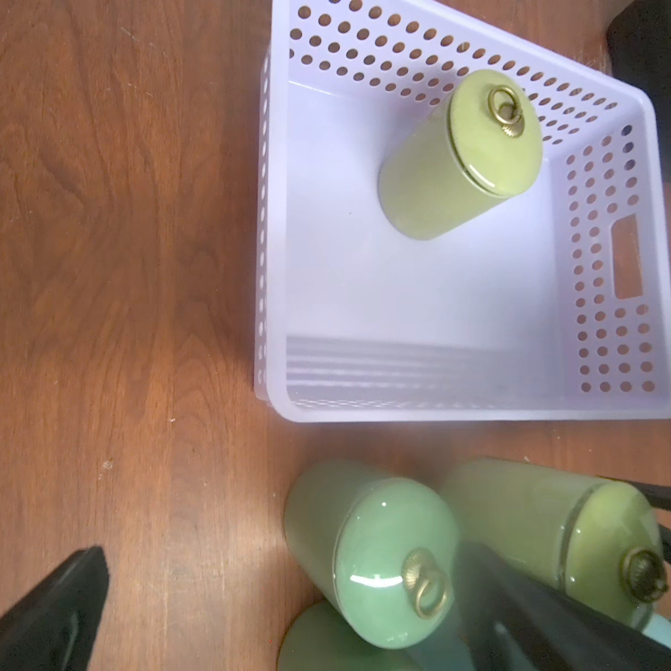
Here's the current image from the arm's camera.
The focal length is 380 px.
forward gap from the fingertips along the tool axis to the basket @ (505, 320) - 256 millimeters.
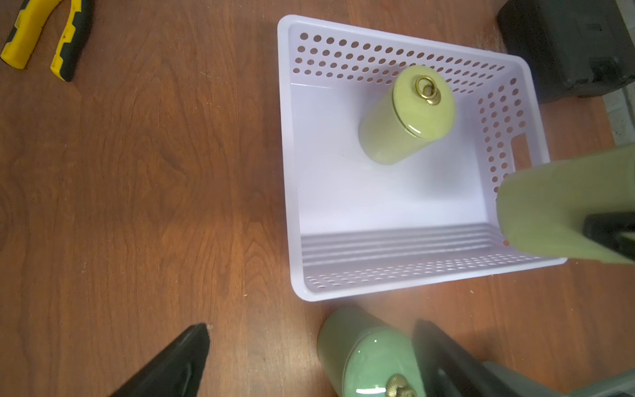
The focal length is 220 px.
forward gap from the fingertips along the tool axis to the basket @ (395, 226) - 197 millimeters.
